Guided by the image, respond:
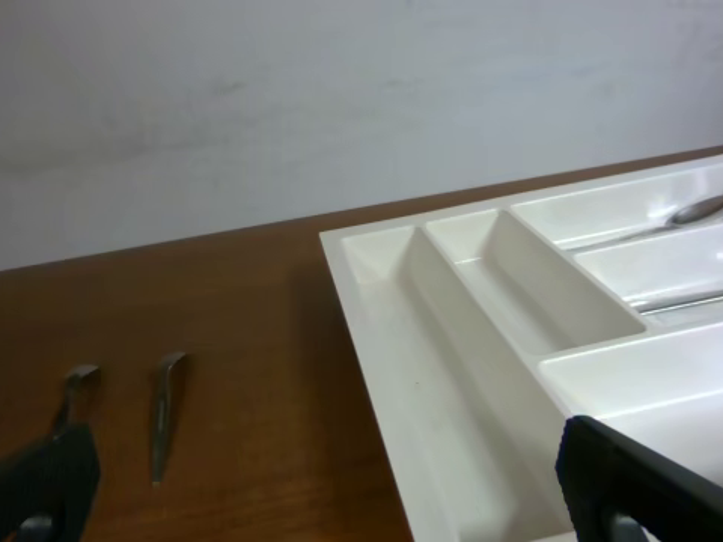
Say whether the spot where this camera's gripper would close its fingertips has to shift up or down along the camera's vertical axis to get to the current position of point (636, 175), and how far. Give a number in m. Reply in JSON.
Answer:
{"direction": "up", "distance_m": 0.127}

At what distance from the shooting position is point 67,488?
0.268ft

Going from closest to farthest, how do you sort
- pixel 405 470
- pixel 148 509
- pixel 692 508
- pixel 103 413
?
1. pixel 692 508
2. pixel 405 470
3. pixel 148 509
4. pixel 103 413

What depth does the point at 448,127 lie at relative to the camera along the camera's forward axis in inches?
23.31

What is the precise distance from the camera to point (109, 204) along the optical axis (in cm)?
55.5

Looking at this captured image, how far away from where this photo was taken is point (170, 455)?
30.5cm

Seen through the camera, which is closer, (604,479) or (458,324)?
(604,479)

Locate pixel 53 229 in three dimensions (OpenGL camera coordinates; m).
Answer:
(-0.366, 0.049, -0.556)

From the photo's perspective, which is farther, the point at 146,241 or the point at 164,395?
the point at 146,241

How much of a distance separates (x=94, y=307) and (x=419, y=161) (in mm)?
401

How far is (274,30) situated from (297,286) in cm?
27.4

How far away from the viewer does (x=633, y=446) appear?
3.16 inches

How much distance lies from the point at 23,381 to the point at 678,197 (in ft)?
2.018

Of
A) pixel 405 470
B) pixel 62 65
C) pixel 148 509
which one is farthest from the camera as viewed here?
pixel 62 65

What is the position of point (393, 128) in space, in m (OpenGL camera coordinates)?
(0.037, 0.168, -0.580)

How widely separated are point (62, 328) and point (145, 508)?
24.9cm

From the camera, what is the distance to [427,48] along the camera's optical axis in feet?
1.797

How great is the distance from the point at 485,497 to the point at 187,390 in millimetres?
219

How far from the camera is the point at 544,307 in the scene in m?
0.392

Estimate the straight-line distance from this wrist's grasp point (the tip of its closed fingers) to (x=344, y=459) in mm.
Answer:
212

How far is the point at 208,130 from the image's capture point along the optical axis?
0.541 metres

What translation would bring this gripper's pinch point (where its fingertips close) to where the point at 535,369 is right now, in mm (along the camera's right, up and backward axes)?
(103, -21, -183)

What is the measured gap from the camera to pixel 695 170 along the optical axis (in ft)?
1.577

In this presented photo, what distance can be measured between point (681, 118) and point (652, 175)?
230mm

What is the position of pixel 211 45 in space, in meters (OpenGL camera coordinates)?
(-0.158, 0.237, -0.504)

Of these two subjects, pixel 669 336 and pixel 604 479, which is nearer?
pixel 604 479

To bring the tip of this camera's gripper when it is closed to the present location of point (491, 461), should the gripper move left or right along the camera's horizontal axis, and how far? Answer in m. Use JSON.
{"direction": "right", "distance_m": 0.081}
